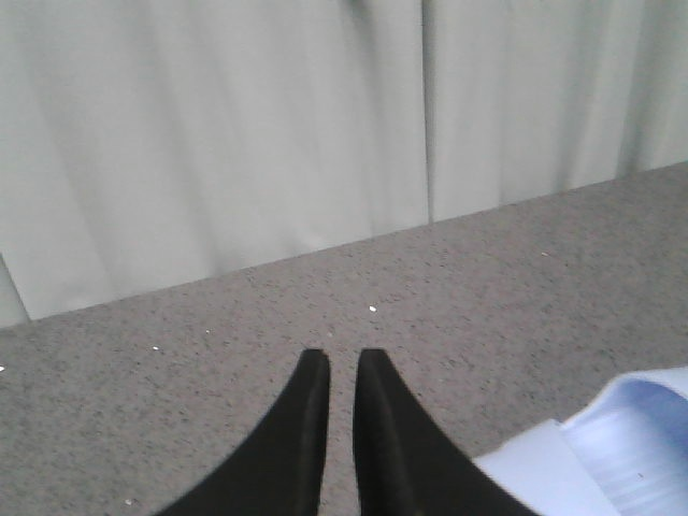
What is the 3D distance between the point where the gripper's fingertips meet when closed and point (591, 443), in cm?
28.8

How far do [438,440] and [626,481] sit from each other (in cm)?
30.6

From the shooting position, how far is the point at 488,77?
55.8 cm

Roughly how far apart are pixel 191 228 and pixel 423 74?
282 mm

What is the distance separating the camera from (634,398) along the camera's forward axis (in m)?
0.333

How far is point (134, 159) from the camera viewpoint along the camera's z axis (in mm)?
490

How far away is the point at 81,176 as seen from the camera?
47.9cm

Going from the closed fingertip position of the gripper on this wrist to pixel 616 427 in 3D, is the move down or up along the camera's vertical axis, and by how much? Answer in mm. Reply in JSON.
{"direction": "down", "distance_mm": 89}

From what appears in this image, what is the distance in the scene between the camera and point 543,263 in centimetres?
54.7

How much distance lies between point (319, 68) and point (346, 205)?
0.153m

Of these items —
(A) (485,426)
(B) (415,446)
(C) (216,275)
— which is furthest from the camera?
(C) (216,275)

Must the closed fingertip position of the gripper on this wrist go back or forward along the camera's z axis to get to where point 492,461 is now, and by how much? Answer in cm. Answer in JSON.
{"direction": "forward", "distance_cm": 19.6}

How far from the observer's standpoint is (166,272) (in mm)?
556

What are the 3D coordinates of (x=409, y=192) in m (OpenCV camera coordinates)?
(0.073, -0.050, 0.603)

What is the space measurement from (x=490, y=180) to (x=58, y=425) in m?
0.498

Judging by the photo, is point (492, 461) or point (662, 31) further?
point (662, 31)

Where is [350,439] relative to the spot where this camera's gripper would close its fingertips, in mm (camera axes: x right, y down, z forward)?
(5, 115, 273)

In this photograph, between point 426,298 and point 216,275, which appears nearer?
point 426,298

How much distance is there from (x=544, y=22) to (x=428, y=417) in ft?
1.872

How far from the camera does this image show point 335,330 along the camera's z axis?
1.593 ft

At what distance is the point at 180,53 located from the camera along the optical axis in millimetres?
465

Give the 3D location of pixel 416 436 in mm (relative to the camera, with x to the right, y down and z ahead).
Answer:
(11, 30, 80)

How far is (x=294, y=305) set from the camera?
52.1cm

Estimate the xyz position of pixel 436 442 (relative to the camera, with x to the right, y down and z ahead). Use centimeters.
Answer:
(1.4, 3.0, 7.9)

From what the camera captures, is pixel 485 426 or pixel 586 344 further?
pixel 586 344

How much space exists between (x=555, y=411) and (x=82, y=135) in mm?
446

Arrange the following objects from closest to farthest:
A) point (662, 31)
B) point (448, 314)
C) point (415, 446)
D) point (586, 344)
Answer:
point (415, 446) < point (586, 344) < point (448, 314) < point (662, 31)
